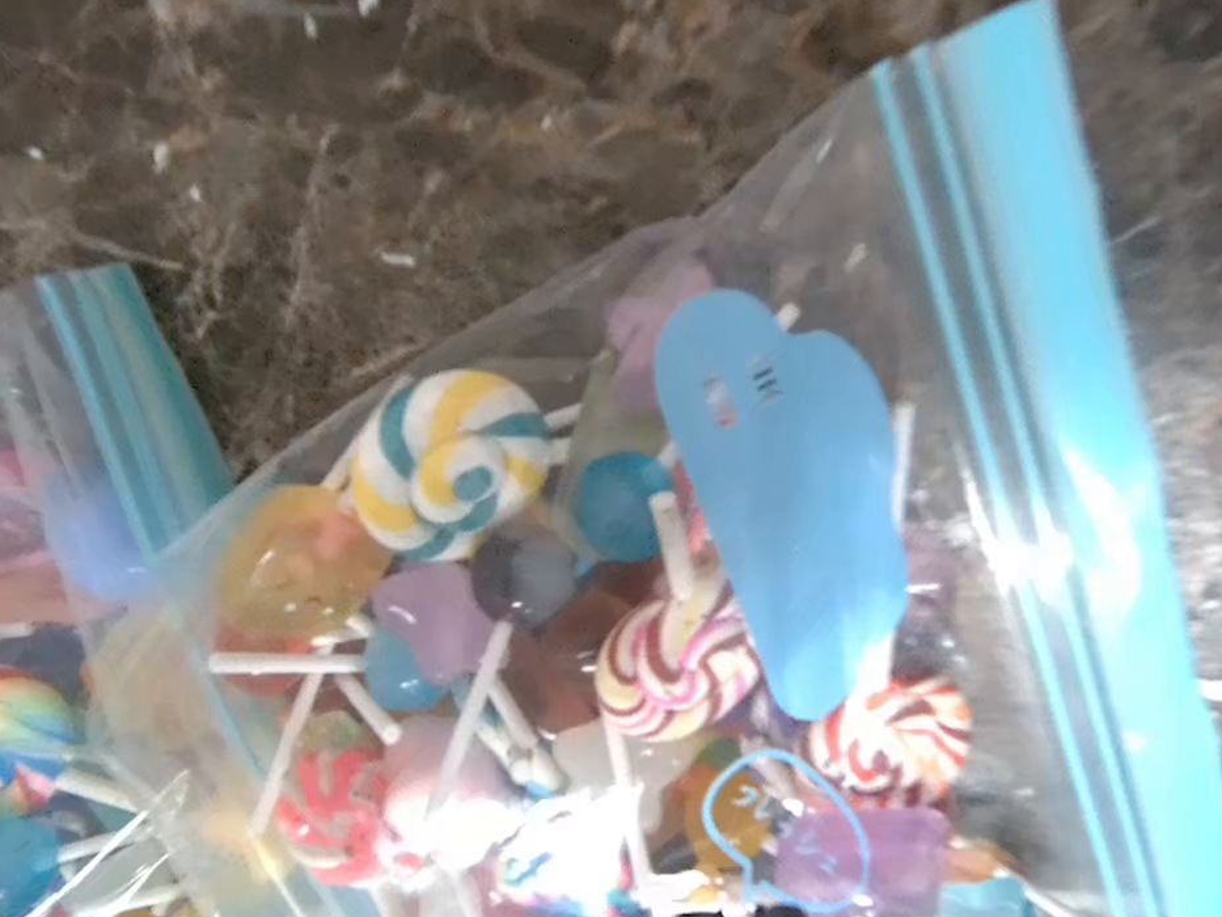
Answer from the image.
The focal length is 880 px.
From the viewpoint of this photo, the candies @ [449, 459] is 11.4 centimeters away.
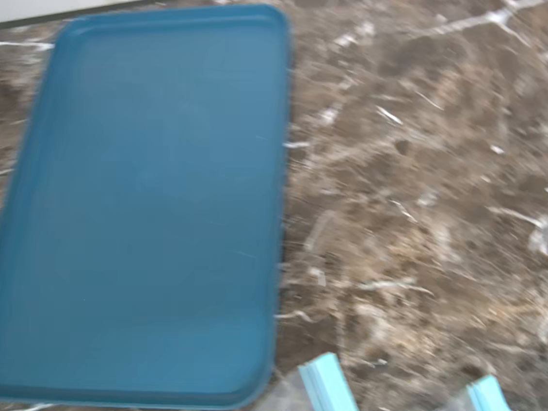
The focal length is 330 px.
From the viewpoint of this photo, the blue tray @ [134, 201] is 31.2 centimeters away.
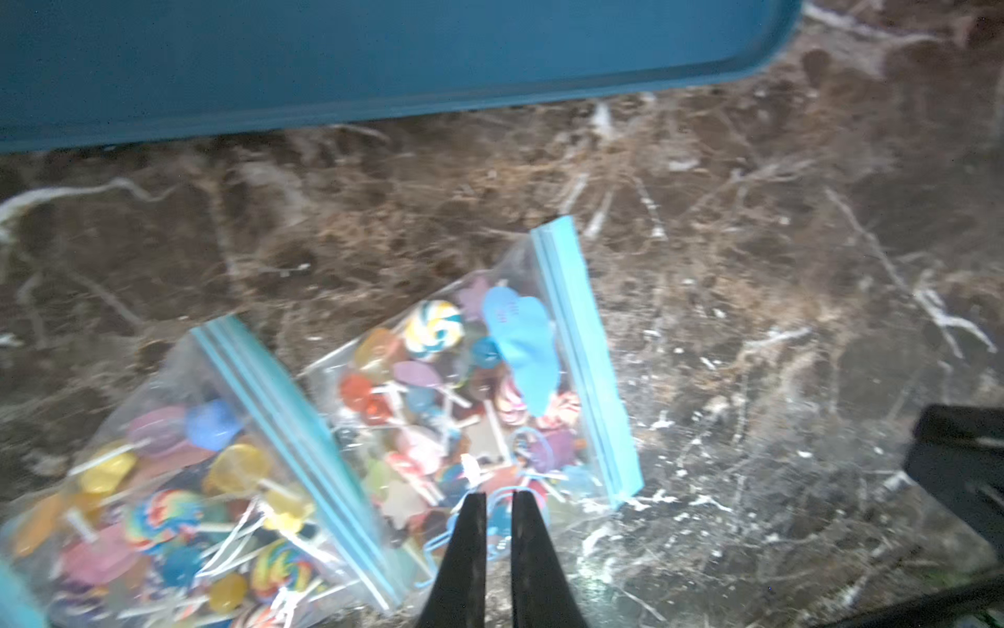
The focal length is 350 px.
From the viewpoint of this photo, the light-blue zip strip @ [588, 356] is 19.0 centimeters away.
